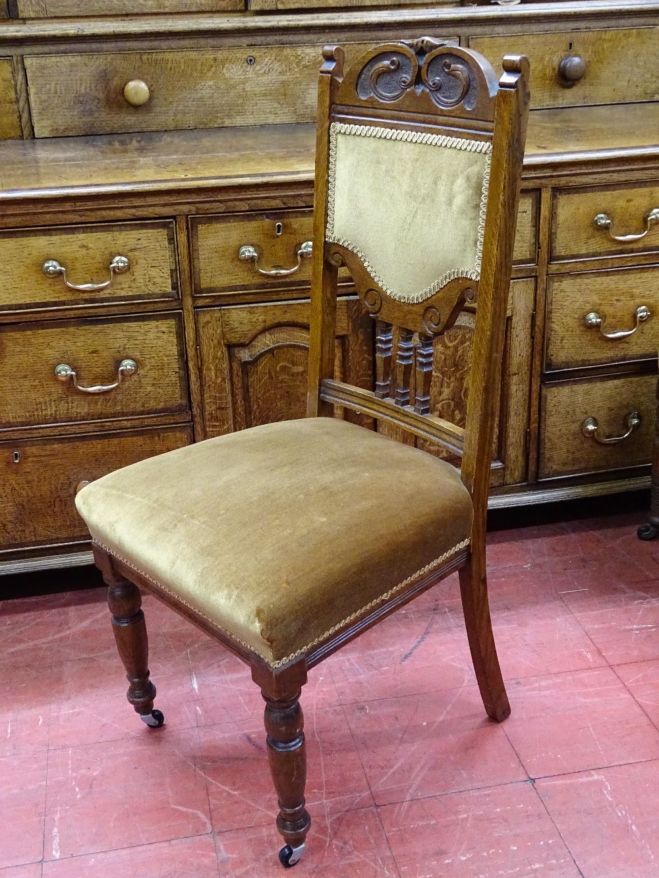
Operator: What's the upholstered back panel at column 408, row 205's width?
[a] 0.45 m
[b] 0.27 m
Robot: b
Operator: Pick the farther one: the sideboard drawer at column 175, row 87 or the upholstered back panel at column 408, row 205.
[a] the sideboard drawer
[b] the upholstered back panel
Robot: a
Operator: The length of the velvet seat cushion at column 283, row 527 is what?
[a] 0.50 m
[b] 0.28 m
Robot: a
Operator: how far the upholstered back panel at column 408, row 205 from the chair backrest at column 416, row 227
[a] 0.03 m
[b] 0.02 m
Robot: a
